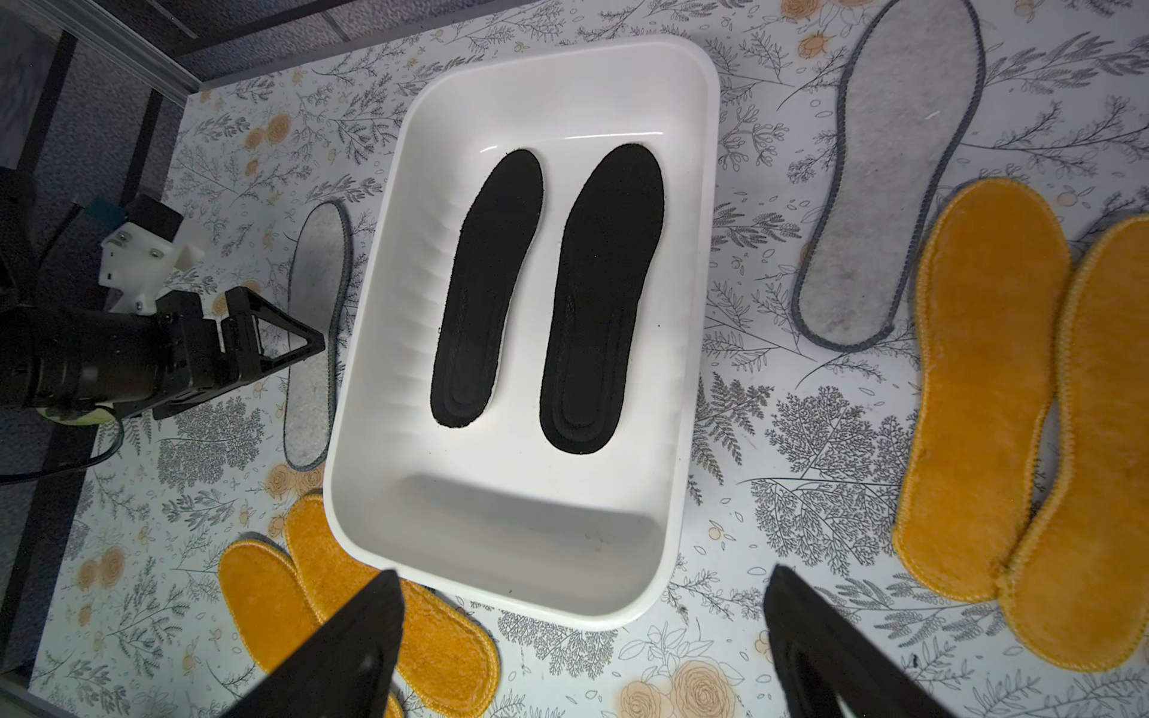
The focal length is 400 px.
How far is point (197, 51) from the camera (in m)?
0.55
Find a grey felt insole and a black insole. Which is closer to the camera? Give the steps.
Grey felt insole: at (321, 265), depth ≈ 41.8 cm
Black insole: at (500, 222), depth ≈ 34.8 cm
Comparison: 34.8 < 41.8
Closer: black insole
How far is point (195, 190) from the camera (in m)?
0.52
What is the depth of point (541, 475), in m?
0.31
